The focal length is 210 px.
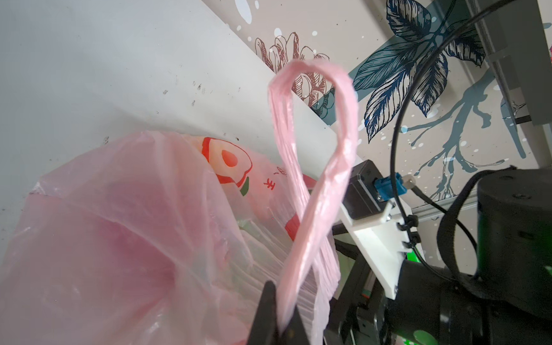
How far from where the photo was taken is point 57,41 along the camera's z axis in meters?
0.232

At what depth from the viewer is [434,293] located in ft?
0.537

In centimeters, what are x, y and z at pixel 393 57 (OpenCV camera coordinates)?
(27.8, -25.7, 50.8)

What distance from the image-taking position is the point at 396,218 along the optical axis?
177mm

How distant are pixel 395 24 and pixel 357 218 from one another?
0.485 metres

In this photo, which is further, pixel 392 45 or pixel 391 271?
pixel 392 45

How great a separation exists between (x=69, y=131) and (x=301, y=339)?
0.268 metres

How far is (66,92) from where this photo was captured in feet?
0.720

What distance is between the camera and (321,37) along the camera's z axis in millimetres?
494

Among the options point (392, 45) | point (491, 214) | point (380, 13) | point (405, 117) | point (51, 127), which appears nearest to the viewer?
point (491, 214)

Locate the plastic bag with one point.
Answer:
(118,229)

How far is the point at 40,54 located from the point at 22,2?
0.207 feet

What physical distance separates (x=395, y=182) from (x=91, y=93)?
316mm

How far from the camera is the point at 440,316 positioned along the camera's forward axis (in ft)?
0.504

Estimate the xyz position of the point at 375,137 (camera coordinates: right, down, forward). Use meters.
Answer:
(0.313, -0.105, 0.679)

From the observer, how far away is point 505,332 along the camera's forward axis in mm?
136

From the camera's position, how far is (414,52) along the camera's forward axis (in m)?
0.496

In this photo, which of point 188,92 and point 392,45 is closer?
point 188,92
